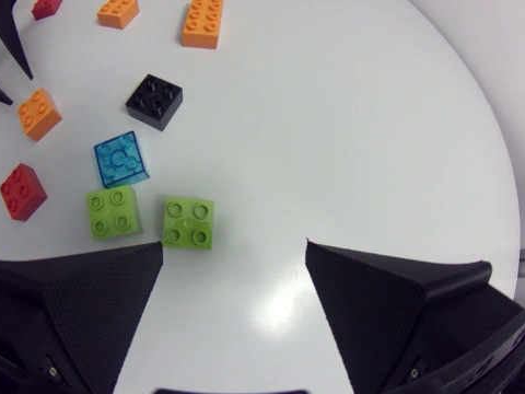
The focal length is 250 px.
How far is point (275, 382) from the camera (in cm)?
15.3
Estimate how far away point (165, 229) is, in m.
0.148
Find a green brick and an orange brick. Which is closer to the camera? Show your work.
Green brick: pixel (187, 231), depth ~ 15.0 cm
Orange brick: pixel (201, 26), depth ~ 18.5 cm
Compare the depths: 15.0 < 18.5
Answer: green brick
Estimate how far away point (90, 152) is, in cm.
16.6
